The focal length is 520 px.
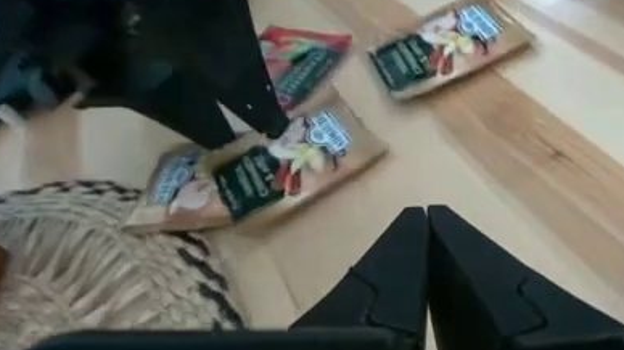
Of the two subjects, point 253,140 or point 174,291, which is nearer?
point 174,291

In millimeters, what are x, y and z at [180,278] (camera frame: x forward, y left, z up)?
(236, 55, -44)

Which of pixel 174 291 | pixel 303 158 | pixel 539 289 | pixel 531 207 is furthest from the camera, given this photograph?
pixel 303 158

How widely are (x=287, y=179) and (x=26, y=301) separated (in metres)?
0.14

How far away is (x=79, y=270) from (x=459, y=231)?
22.6 cm

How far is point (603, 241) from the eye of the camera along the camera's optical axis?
0.556 feet

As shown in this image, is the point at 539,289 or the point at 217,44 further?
the point at 217,44

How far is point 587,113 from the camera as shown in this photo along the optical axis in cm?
20.4

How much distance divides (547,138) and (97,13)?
0.19m

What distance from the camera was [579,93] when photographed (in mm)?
212

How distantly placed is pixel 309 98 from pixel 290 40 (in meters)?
0.07

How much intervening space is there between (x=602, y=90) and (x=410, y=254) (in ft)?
0.57

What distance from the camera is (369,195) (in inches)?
8.97

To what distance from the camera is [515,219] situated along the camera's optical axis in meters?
0.19

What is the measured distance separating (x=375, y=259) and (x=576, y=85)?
0.594ft

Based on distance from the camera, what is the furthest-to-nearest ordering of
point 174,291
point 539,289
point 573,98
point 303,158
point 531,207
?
point 303,158 → point 174,291 → point 573,98 → point 531,207 → point 539,289

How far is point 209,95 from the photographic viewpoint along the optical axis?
278 millimetres

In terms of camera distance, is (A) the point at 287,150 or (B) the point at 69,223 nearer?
(A) the point at 287,150

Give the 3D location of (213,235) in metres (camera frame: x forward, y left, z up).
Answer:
(0.252, 0.045, -0.028)

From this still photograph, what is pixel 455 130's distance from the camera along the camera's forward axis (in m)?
0.23

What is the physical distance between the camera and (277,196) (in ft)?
0.80

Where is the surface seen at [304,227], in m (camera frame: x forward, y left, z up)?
(0.232, 0.002, -0.023)

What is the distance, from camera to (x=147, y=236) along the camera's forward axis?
26.1 centimetres
